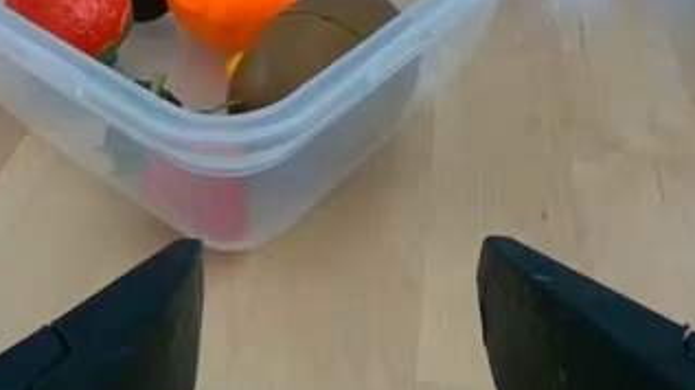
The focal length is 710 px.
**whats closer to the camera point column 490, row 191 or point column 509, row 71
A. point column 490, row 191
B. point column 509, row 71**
A. point column 490, row 191

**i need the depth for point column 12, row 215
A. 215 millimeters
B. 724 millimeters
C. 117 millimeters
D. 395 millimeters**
A. 215 millimeters

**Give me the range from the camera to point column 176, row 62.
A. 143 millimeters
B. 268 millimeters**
B. 268 millimeters

